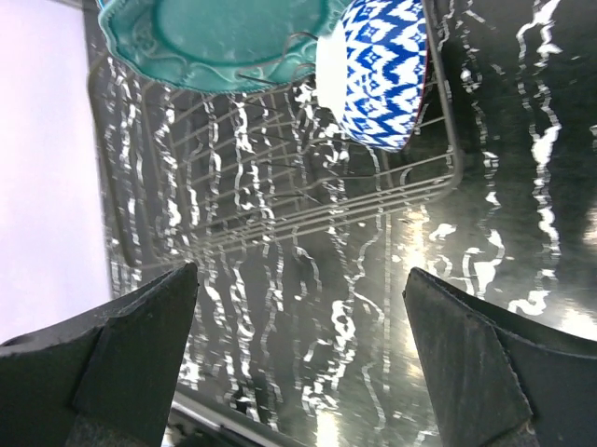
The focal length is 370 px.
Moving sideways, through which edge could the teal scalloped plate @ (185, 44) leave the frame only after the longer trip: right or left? right
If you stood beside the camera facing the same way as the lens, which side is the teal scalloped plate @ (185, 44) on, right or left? left
